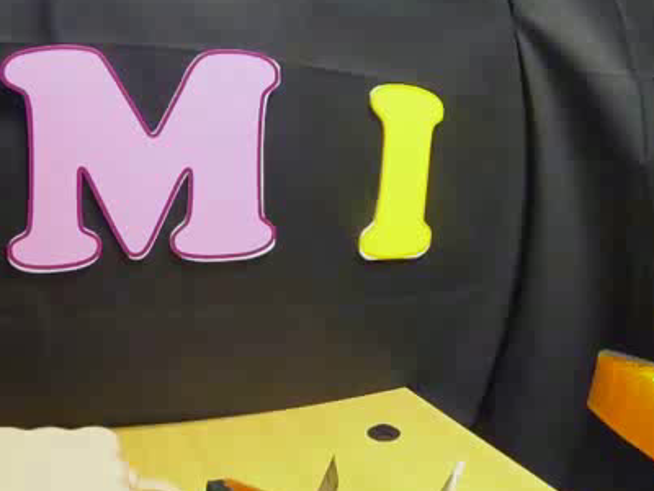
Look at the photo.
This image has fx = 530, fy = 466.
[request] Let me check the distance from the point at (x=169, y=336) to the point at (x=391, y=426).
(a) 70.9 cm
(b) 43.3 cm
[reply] (b)
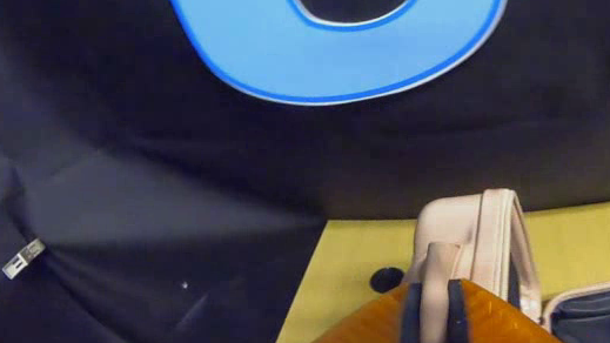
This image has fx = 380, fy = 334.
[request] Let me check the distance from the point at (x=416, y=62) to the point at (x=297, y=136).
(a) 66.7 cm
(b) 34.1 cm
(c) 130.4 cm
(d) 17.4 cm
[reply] (d)
